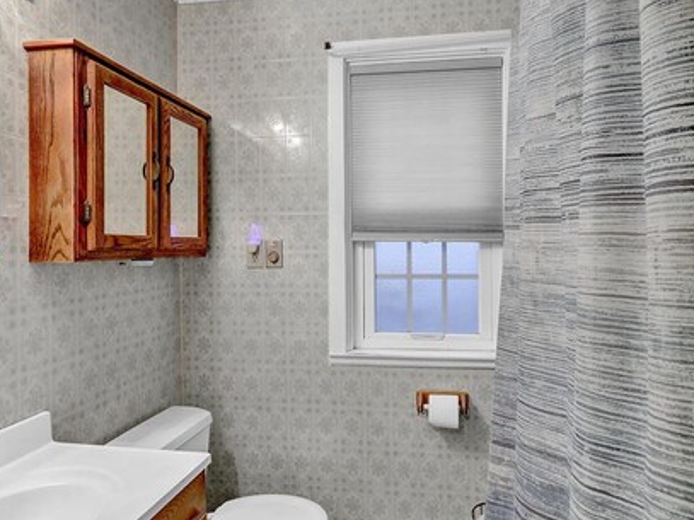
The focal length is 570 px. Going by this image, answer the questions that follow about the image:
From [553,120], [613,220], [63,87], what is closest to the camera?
[613,220]

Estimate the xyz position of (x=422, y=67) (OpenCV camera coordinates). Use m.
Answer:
(0.30, -0.77, 2.27)

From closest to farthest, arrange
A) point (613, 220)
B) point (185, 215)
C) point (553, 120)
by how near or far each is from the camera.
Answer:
point (613, 220), point (553, 120), point (185, 215)

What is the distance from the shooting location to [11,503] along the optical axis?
4.33ft

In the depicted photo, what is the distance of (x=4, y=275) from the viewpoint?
1.50 m

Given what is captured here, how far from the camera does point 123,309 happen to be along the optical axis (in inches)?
78.9

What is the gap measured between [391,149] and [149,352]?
1.22 metres

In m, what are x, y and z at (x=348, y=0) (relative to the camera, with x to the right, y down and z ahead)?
(0.01, -1.03, 2.28)

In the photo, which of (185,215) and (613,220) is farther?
(185,215)

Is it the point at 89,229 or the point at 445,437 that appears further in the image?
the point at 445,437

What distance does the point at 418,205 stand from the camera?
2.27m

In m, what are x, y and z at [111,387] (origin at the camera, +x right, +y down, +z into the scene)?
(-0.78, 0.43, 1.93)

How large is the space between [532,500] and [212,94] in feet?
6.60

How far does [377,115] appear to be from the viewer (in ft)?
7.59

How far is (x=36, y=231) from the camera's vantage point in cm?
157

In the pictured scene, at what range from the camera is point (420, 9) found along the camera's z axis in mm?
2222

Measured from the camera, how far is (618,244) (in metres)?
0.73

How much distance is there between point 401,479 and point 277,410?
22.6 inches

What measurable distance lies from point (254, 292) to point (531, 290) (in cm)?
146

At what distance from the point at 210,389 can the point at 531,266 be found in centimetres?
167

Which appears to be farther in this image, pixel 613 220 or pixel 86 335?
pixel 86 335

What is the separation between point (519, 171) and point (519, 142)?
0.07 metres

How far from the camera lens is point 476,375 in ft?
7.11
